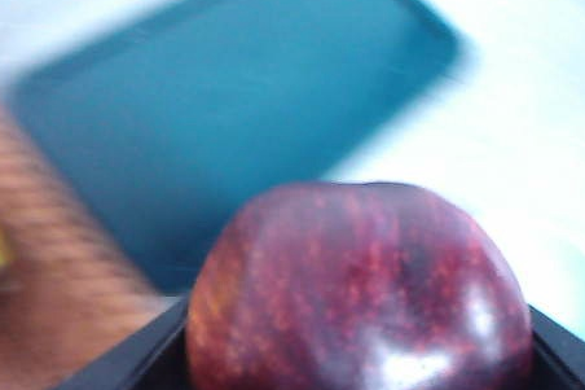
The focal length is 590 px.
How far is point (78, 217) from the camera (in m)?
0.307
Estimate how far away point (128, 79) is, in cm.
34.9
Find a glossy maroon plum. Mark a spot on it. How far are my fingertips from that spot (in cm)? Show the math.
Where the fingertips would meet: pixel (356, 309), depth ≈ 12.3 cm
Glossy maroon plum: pixel (360, 325), depth ≈ 8.7 cm
Ahead = object depth − fingertip depth = 8.7 − 12.3 = -3.6 cm
Right of the fingertips ≈ 0.0 cm
Down from the fingertips ≈ -0.6 cm
Total distance = √(ahead² + right² + down²) = √((-3.6)² + 0.0² + (-0.6)²) = 3.6 cm
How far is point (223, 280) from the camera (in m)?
0.097
